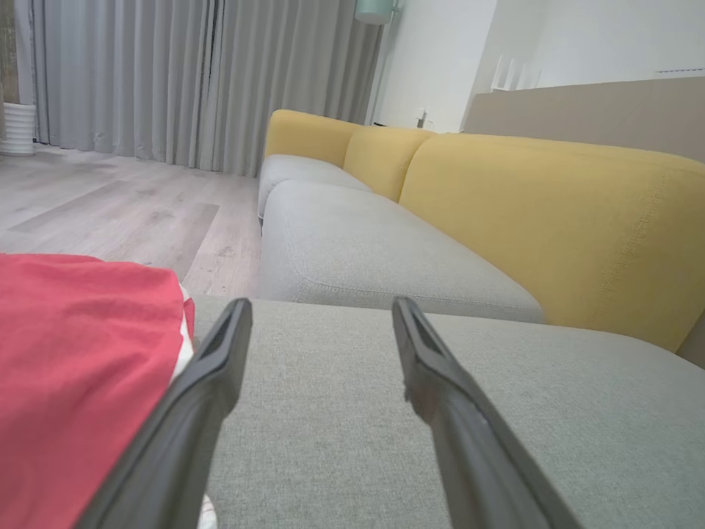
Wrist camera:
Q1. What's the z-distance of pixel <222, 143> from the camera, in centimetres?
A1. 340 centimetres

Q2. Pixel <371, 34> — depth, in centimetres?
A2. 341 centimetres

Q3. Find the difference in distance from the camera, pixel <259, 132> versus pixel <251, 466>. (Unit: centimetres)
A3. 324 centimetres

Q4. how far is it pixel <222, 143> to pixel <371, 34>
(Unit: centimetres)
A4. 173 centimetres

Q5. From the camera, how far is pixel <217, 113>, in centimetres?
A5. 330 centimetres

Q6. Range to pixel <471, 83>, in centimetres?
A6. 186 centimetres

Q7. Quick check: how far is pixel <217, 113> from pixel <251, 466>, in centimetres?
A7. 366 centimetres

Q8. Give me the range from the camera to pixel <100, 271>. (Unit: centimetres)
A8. 24 centimetres

